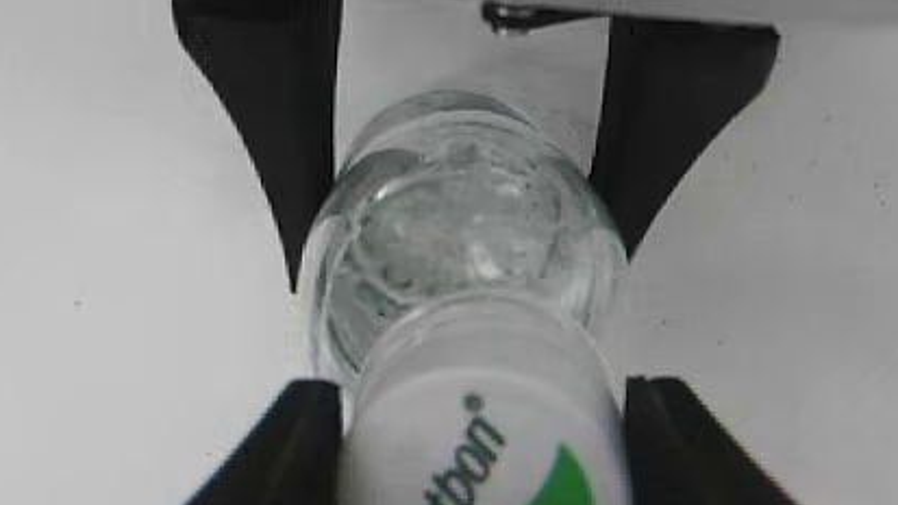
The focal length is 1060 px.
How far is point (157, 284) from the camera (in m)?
0.281
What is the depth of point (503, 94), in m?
0.279
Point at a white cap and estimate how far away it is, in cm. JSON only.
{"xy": [483, 490], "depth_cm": 10.3}
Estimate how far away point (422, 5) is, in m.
0.273
